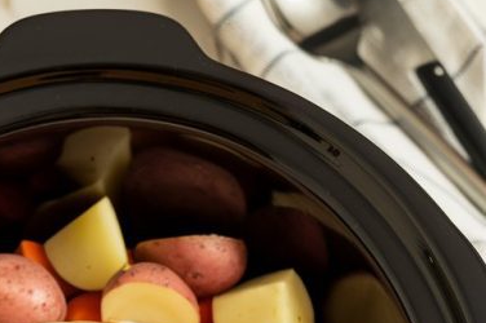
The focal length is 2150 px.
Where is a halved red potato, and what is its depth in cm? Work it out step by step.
Location: (199, 260)
Edges: (136, 248), (246, 268)
Apparent size = sqrt((246 - 136)^2 + (268 - 248)^2) = 112 px
Real size: about 5.6 cm
Distance = focal length * real size / apparent size = 2150 * 5.6 / 112 = 107.5 cm
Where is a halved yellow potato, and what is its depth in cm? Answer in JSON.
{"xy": [265, 322], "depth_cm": 105.9}
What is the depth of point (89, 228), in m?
1.080
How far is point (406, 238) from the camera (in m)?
0.983
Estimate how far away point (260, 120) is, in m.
1.012
